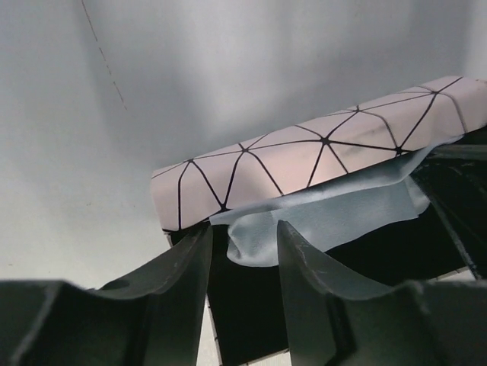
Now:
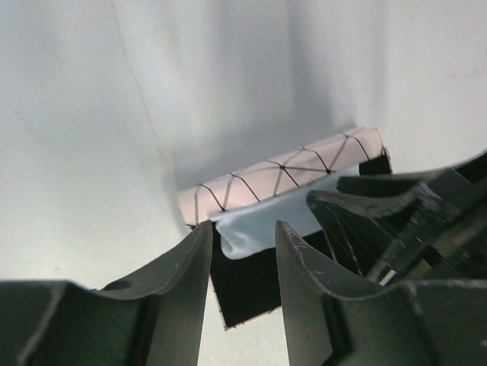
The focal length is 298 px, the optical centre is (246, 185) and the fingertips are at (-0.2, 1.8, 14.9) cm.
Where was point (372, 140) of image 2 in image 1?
[478, 100]
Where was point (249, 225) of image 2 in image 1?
[266, 228]
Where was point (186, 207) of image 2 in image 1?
[163, 200]
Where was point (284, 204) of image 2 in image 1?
[326, 201]
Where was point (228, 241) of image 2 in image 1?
[236, 245]
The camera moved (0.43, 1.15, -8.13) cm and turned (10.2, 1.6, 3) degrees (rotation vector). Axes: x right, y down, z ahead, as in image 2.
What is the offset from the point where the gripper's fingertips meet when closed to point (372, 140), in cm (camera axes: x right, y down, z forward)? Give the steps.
Match in image 1: (478, 100)
Lens distortion: small
Corrected for the turn = (478, 100) rotated by (-10.2, -1.6, -3) degrees = (454, 145)
Disparity in x = 454 - 372 = 82 px
Pixels from centre = 454 - 246 = 208 px
Depth = (focal length · move right - pixels from centre · move ahead) / disparity = (298 · 0.43 - 208 · (-8.13)) / 82 = (128.14 - (-1691.04)) / 82 = 1819.18 / 82 = 22.2 cm
Right of the camera = (x - centre x) · depth / focal length = (372 - 246) · 22.2 / 298 = 9.4 cm
Down from the camera = (y - centre y) · depth / focal length = (140 - 185) · 22.2 / 298 = -3.4 cm
Offset = (right, down, depth) - fingertips = (9.4, -3.4, 22.2) - (-0.2, 1.8, 14.9) = (9.6, -5.2, 7.3) cm
Would closing now pinch that exact spot? no
